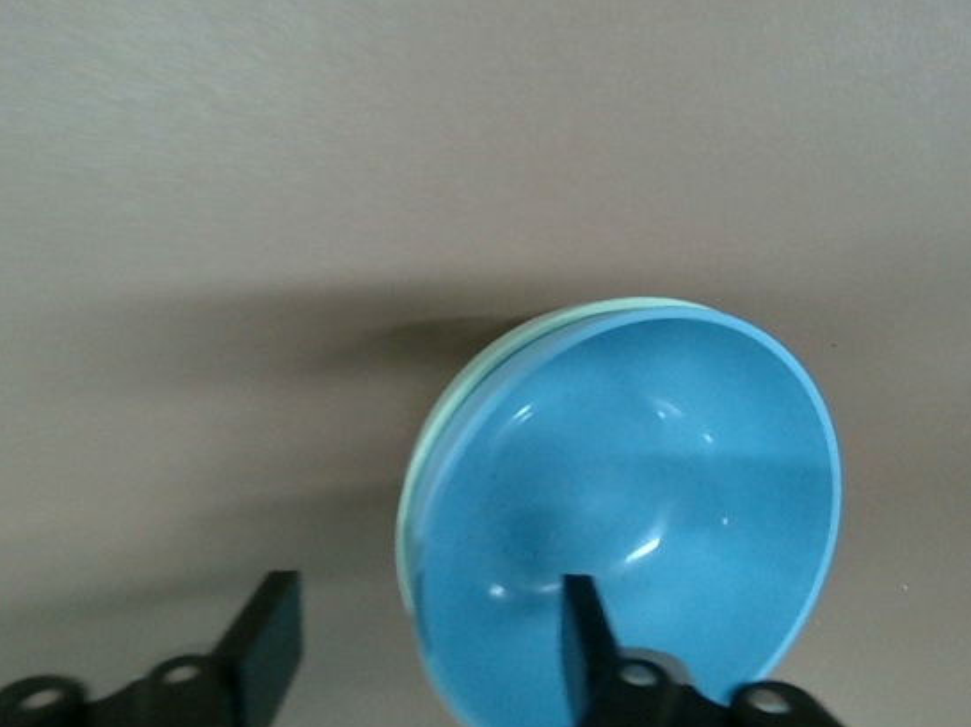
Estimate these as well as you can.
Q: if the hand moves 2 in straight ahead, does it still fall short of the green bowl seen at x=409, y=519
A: Nope.
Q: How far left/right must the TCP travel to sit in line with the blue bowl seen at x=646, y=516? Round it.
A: Looks like 3 in to the right.
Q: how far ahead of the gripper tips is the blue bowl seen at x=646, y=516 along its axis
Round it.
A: 3 in.
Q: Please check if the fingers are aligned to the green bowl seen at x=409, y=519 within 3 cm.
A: Yep.
